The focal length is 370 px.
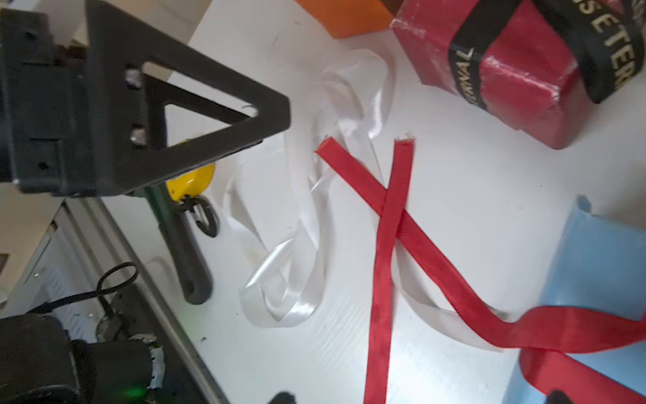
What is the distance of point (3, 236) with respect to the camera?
65.1 centimetres

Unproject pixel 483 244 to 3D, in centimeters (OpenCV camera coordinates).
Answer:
(12.0, 2.9, 25.6)

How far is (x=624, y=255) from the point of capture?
14.2 cm

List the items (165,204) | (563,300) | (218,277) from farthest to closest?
1. (165,204)
2. (218,277)
3. (563,300)

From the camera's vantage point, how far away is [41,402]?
35.7 centimetres

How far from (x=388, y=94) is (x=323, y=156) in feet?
0.272

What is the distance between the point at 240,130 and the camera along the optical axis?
0.645 ft

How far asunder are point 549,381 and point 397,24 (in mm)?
229

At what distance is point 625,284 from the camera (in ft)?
0.461

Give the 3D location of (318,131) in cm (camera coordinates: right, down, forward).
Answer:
(0.0, -6.4, 37.6)

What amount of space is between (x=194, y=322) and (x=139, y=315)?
8.1 centimetres

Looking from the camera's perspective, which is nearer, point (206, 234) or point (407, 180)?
point (407, 180)

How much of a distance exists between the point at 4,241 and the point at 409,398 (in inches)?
25.04

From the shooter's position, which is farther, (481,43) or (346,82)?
(346,82)

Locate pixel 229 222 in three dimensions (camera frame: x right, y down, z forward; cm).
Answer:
(-9.2, 2.0, 43.1)

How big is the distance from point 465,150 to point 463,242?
0.069m

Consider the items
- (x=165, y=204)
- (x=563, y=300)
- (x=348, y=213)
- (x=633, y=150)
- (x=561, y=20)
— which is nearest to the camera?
(x=563, y=300)

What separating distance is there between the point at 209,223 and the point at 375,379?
248mm

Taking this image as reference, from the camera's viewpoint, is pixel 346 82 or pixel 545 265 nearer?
pixel 545 265

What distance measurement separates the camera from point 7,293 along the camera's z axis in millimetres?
691

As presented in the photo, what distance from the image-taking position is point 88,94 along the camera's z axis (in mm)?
171

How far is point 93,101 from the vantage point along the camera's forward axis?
0.169 meters

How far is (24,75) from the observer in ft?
0.564
